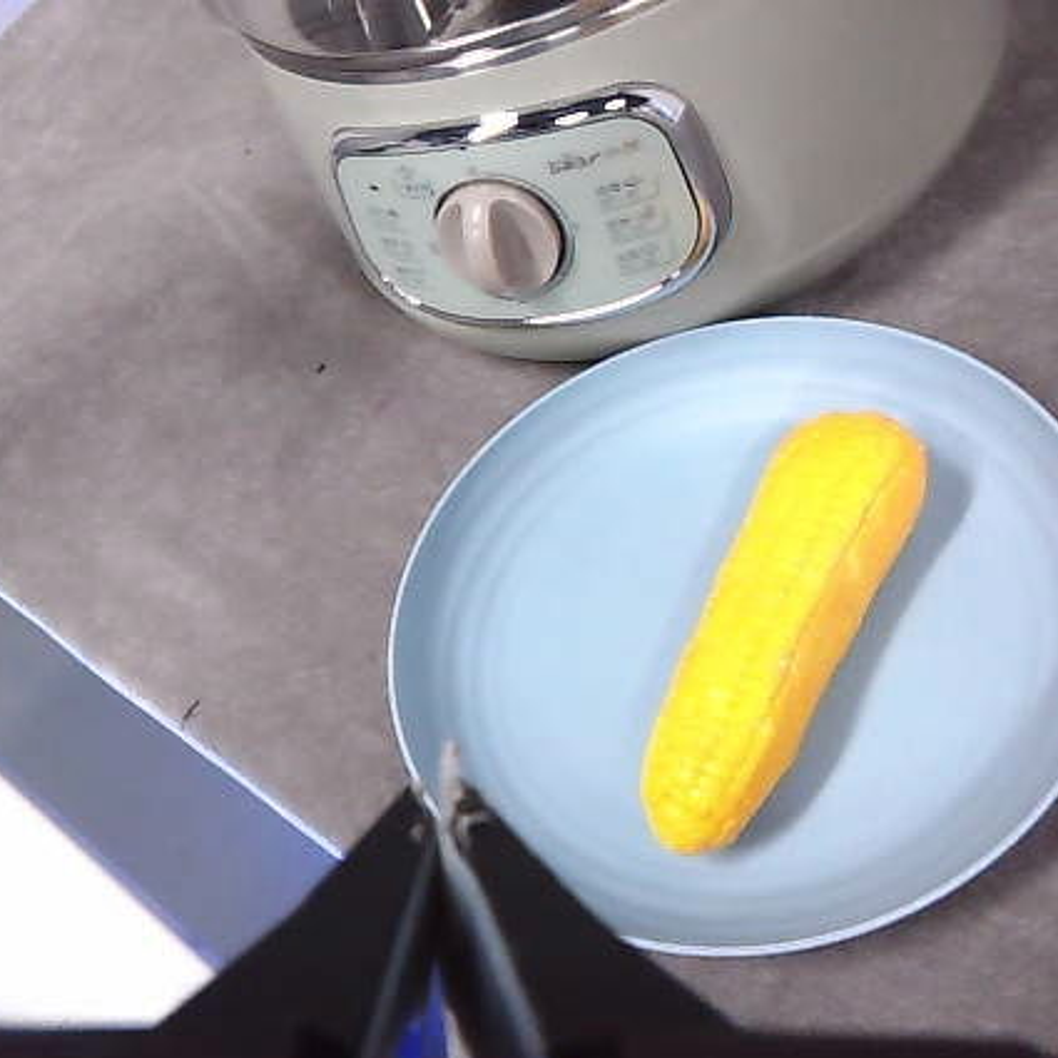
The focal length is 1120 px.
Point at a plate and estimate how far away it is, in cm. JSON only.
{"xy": [561, 566], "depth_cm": 36.3}
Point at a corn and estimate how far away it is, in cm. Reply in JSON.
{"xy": [837, 499], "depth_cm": 29.6}
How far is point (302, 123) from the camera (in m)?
0.36
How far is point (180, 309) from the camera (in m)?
0.53
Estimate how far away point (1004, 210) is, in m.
0.37
